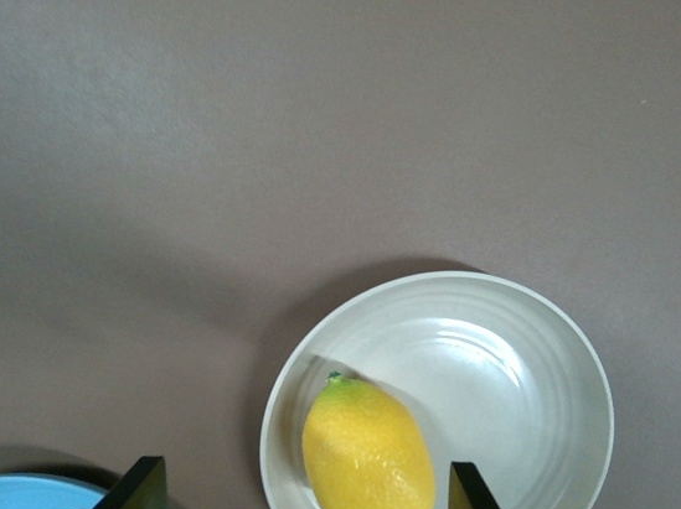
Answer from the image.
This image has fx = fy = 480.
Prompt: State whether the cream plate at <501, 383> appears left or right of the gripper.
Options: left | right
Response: right

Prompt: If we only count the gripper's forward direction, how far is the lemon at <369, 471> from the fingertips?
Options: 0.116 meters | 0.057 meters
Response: 0.057 meters

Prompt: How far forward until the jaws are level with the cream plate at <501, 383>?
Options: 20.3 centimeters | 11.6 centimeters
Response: 11.6 centimeters

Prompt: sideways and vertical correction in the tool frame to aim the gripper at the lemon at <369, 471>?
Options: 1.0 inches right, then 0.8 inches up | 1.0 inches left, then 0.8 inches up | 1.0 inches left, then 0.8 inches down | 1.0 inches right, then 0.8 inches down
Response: 1.0 inches right, then 0.8 inches down

